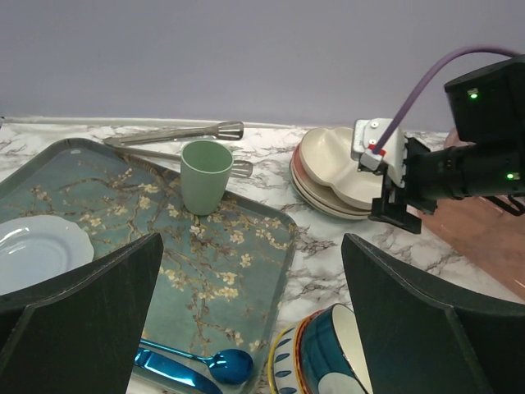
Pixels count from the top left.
Q: If the pale wavy-rimmed plate located at (37, 250) swapped spots with whatever lies at the centre of the frame, would the centre item head right or left?
Options: left | right
A: left
Q: To get the pale wavy-rimmed plate located at (37, 250) more centred, should the arm rotate the camera a bit left?
Options: yes | no
A: yes
